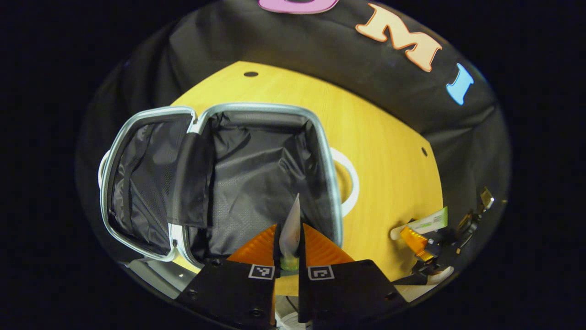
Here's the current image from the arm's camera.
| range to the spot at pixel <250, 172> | 10 in |
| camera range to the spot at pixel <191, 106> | 12 in |
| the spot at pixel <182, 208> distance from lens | 6 in |
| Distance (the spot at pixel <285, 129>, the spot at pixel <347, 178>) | 7 in |
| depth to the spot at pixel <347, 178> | 12 in |
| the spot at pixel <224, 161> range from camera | 10 in |
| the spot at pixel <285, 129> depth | 12 in |
